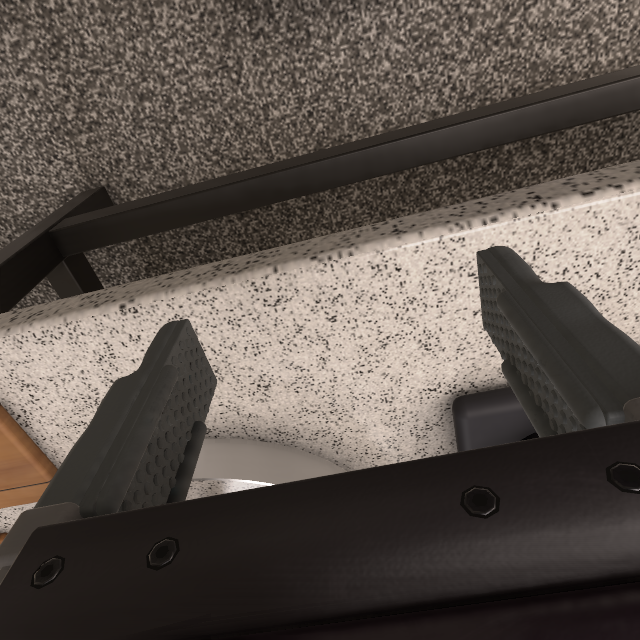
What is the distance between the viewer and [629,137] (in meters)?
1.109

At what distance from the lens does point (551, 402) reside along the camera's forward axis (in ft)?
0.335

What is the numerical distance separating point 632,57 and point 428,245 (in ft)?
3.454

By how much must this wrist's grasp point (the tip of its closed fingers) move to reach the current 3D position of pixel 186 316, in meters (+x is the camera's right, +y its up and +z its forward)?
(-0.118, 0.003, 0.229)

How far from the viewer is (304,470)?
442 millimetres

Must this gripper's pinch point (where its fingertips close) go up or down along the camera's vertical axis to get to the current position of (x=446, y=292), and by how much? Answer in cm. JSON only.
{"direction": "up", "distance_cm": 2.3}

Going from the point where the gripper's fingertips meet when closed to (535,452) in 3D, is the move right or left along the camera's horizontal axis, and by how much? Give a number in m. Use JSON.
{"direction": "right", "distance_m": 0.024}

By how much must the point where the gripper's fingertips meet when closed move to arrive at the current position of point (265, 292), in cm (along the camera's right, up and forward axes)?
(-5.0, 2.3, 21.6)

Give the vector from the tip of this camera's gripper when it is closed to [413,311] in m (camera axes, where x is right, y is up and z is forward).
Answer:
(0.073, 0.008, 0.226)

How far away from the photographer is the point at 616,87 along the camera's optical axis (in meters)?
0.780

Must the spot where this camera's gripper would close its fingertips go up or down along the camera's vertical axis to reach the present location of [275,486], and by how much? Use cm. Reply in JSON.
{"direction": "down", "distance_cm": 2.4}

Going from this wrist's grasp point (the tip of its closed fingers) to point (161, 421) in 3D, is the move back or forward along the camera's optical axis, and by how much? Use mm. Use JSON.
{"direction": "back", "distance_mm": 34}

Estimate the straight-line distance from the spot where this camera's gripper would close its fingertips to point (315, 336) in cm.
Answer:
24.1

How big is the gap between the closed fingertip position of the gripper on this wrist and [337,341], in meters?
0.244

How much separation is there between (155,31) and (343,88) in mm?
427

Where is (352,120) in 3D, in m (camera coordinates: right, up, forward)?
(0.078, 0.478, 1.087)

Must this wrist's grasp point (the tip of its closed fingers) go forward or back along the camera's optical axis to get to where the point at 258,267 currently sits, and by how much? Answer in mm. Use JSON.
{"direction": "forward", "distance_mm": 214}

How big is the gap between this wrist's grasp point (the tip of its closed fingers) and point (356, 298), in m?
0.221

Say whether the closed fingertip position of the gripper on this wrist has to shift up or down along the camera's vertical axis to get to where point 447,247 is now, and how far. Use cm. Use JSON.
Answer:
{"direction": "up", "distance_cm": 5.6}

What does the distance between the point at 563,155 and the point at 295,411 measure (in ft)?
3.476
